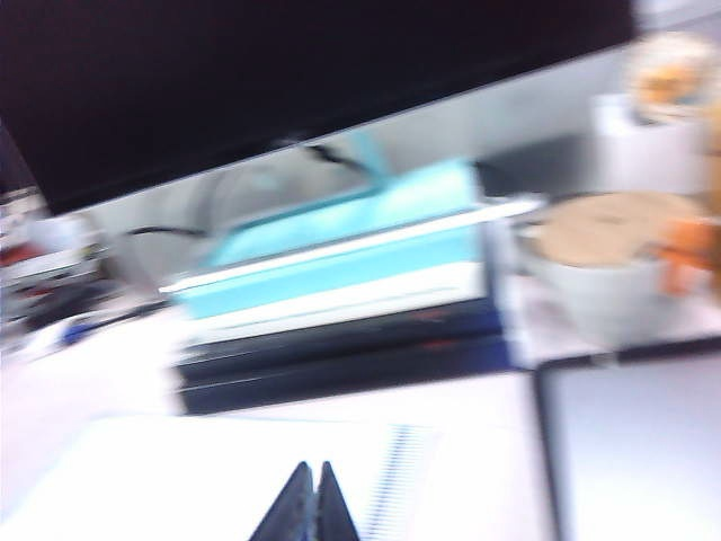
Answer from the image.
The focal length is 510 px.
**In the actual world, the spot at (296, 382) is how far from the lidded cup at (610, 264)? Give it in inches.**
9.8

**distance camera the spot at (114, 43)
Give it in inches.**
16.1

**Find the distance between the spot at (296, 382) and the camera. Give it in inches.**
16.4

